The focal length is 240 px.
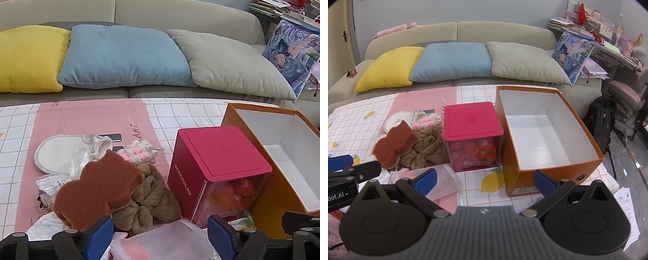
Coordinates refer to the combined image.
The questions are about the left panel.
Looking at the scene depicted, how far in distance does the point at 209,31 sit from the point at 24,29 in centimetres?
102.7

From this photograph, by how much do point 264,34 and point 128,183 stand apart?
5.323 ft

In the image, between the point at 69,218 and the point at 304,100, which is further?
the point at 304,100

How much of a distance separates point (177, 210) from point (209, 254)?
3.47 inches

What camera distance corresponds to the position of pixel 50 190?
31.2 centimetres

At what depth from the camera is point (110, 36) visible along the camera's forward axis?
800 mm

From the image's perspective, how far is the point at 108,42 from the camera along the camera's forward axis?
76.8cm

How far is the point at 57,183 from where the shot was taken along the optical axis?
0.320m

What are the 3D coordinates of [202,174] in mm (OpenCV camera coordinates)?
(55, 57, 308)

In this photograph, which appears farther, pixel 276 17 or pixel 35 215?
pixel 276 17

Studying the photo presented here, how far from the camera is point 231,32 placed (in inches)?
55.71

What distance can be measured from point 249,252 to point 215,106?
0.661 m

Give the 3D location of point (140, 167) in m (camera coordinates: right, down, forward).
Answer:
(-0.030, 0.058, 0.370)

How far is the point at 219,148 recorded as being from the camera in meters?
0.353

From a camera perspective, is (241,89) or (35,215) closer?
(35,215)

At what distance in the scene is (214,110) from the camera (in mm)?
694

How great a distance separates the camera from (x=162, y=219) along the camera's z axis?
1.147ft
